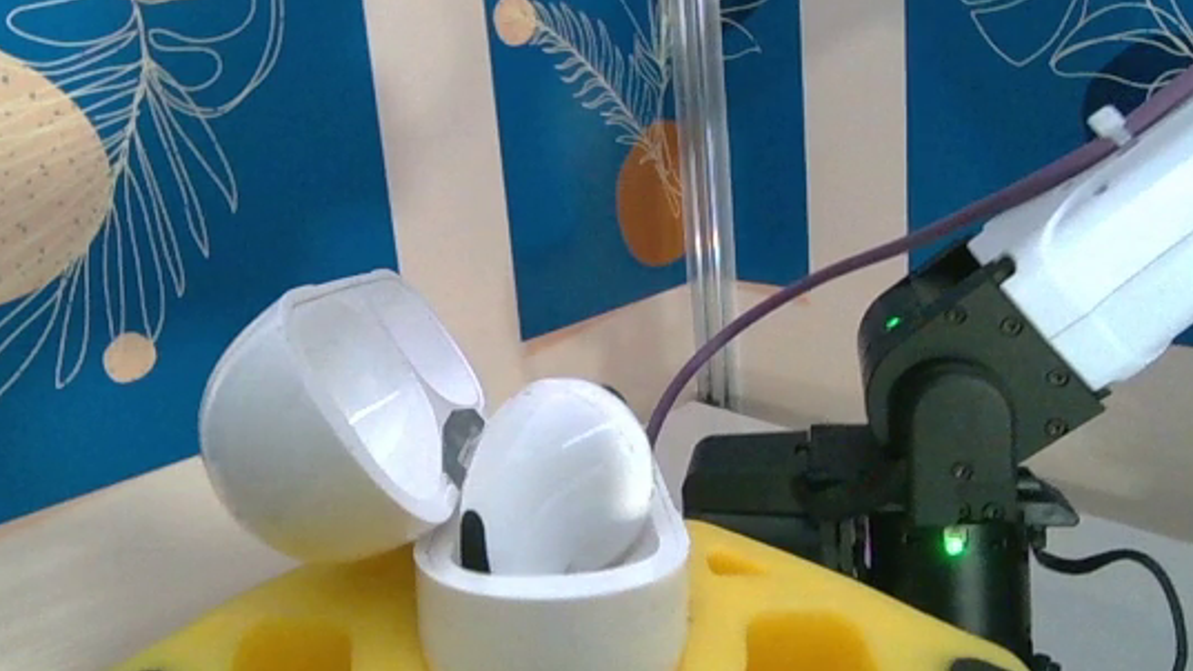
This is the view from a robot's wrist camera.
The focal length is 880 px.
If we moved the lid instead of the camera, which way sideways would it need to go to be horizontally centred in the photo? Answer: right
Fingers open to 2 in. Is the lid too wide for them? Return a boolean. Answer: False
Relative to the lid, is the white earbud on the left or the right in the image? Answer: right
